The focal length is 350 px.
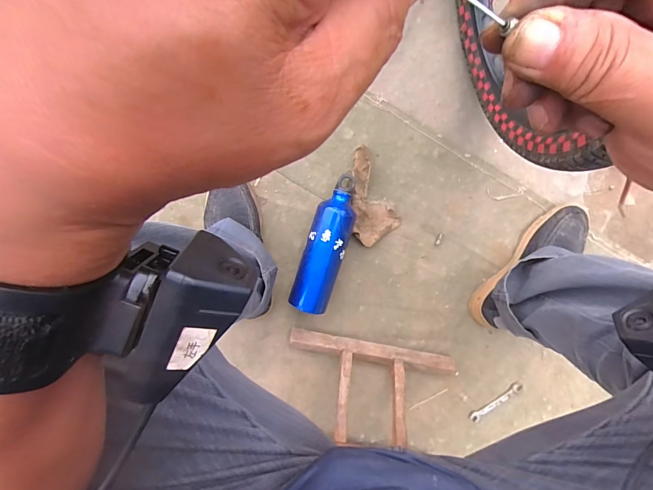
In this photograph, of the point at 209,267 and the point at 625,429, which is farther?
the point at 625,429

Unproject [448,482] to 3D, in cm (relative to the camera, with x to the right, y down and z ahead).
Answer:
(8.7, 17.0, 25.2)

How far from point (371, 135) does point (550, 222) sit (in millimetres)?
355

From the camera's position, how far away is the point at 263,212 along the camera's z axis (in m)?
0.644

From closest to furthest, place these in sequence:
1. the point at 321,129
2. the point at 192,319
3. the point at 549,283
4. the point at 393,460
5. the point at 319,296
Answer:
the point at 321,129, the point at 192,319, the point at 393,460, the point at 549,283, the point at 319,296

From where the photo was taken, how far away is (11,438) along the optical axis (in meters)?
0.114

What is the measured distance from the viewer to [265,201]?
64.2cm

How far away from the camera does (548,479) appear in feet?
0.949

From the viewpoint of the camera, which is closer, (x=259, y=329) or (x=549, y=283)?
(x=549, y=283)

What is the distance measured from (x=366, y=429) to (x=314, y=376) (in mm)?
157

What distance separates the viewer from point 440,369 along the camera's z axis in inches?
26.16

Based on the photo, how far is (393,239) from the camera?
656 millimetres

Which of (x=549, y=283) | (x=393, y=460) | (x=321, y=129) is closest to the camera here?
(x=321, y=129)

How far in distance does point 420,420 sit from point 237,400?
1.808ft

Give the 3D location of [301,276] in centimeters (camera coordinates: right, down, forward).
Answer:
(-4.3, 5.5, 61.5)

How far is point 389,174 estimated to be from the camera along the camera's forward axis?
0.634m

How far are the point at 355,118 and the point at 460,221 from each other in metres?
0.271

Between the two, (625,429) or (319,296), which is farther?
(319,296)

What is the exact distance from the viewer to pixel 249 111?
79 mm

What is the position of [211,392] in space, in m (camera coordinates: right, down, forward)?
(-0.088, 0.113, 0.269)

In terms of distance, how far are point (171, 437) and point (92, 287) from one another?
0.181 meters

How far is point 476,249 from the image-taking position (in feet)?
2.185

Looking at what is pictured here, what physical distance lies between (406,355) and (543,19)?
2.063ft
